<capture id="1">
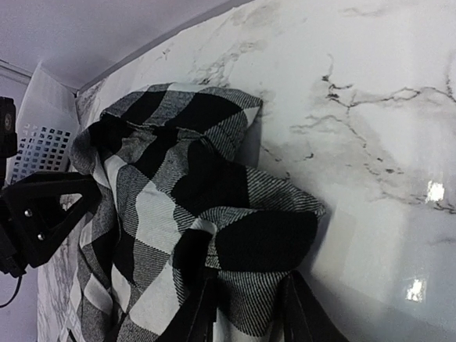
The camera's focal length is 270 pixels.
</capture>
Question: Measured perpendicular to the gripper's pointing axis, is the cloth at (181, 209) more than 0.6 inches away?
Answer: yes

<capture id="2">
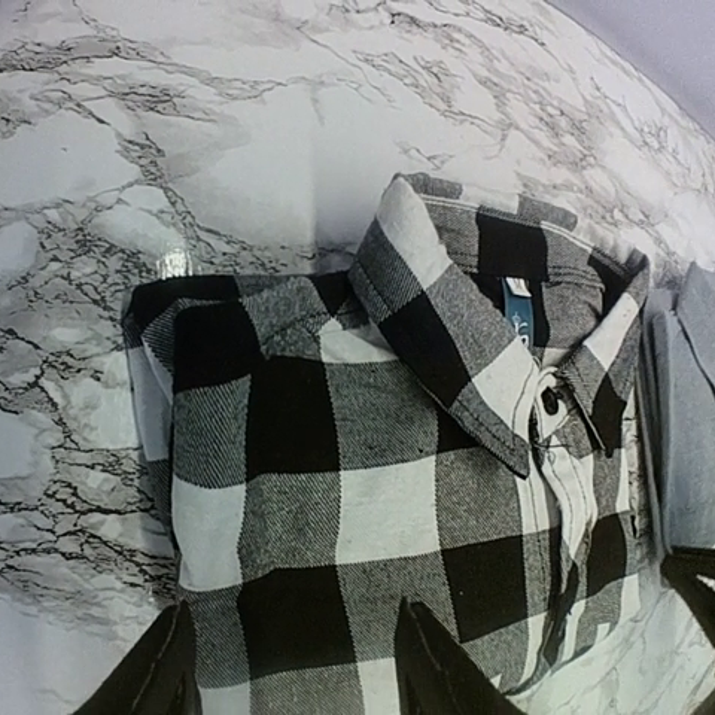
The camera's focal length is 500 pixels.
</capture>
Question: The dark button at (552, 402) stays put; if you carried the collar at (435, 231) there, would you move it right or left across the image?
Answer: right

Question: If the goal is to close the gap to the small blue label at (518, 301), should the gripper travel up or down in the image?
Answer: up

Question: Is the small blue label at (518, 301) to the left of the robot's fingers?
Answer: no

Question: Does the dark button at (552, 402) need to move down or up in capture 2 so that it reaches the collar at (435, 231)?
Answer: up

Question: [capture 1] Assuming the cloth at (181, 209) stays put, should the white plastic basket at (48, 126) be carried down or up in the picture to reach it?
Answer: down

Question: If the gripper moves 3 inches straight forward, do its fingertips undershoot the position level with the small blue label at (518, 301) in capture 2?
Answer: yes

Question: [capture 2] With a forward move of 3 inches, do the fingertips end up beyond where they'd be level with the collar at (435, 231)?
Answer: no

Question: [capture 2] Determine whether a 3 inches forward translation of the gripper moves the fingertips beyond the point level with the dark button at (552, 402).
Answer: no

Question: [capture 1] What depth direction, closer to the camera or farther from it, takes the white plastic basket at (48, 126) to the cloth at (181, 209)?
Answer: closer

